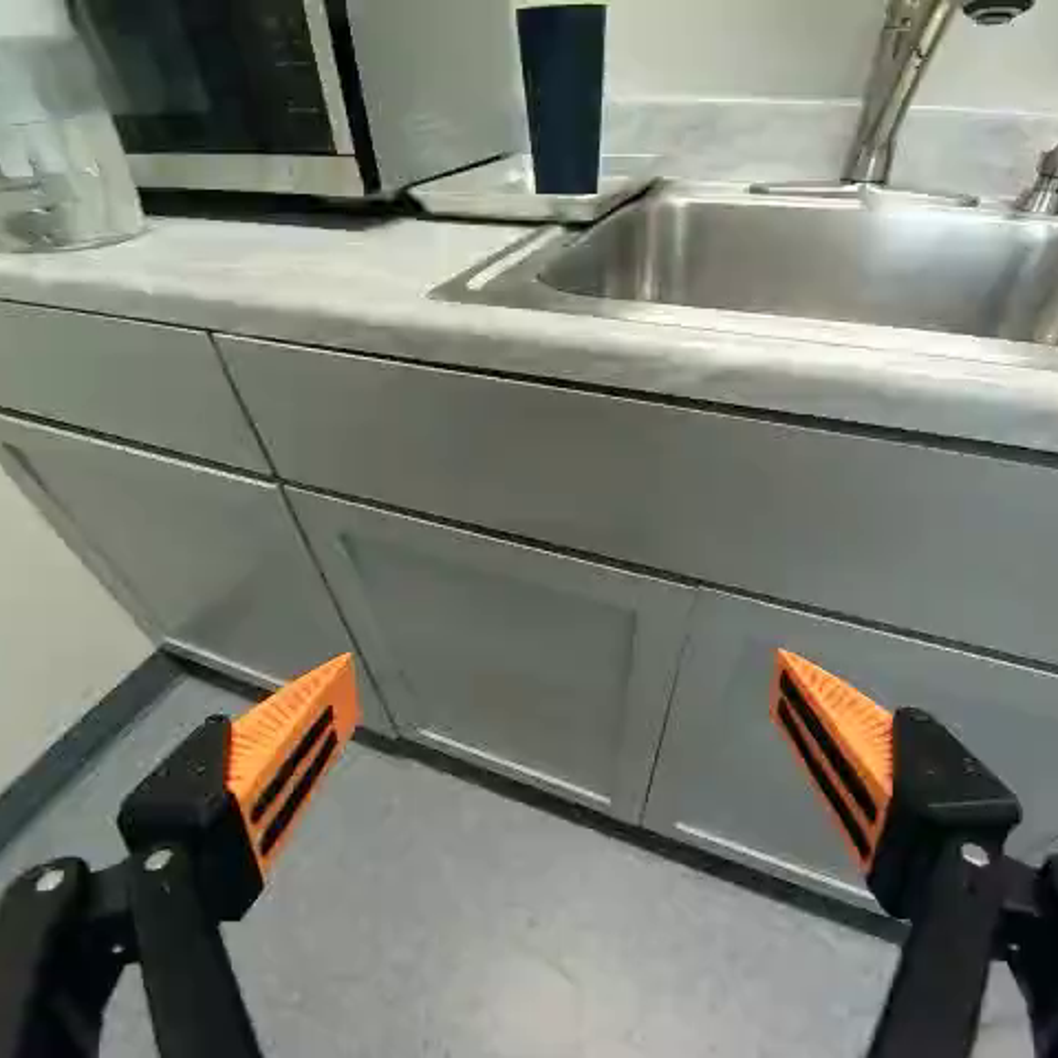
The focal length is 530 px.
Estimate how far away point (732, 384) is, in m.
0.33
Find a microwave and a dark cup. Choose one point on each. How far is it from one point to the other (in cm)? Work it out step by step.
Microwave: pixel (278, 98), depth ≈ 49.9 cm
Dark cup: pixel (563, 38), depth ≈ 48.5 cm
Offset across the image ≈ 27.7 cm
Depth offset = 49.9 - 48.5 = 1.4 cm
Distance = √(offset across the image² + depth offset²) = √(27.7² + 1.4²) = 27.7 cm
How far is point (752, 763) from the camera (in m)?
0.61
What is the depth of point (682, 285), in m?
0.72
